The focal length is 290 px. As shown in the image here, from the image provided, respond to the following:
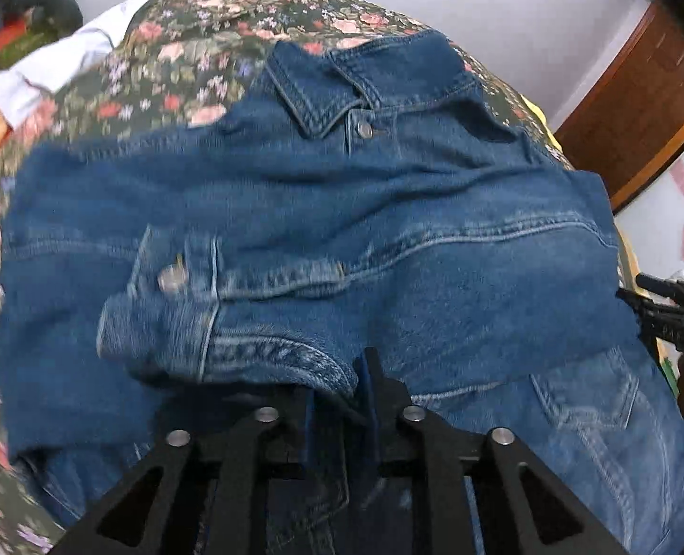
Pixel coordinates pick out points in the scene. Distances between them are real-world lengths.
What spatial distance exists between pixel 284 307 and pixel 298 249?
34 millimetres

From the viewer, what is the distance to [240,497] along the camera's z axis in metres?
0.045

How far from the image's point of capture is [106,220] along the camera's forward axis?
0.117 metres

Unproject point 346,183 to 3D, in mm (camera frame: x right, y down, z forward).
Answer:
(3, -59, 177)

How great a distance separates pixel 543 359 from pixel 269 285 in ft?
0.497

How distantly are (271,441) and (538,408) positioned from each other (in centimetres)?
13.6

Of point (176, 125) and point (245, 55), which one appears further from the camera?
point (245, 55)

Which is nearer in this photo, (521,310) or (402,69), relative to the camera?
(521,310)

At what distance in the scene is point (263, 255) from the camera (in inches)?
5.55

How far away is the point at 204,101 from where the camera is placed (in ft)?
0.671

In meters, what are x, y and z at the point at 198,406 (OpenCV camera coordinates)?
(-0.058, 0.052, 0.099)

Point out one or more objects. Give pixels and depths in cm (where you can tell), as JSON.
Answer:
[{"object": "white garment", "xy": [51, 70]}, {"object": "dark floral bedspread", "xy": [170, 65], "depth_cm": 19.1}]

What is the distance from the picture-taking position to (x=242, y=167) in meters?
0.170

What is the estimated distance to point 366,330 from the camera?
127 millimetres

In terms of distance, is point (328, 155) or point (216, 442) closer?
point (216, 442)

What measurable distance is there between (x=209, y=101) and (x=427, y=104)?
19.0cm

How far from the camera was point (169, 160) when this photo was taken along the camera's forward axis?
157mm

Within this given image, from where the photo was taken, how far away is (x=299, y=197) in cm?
16.5
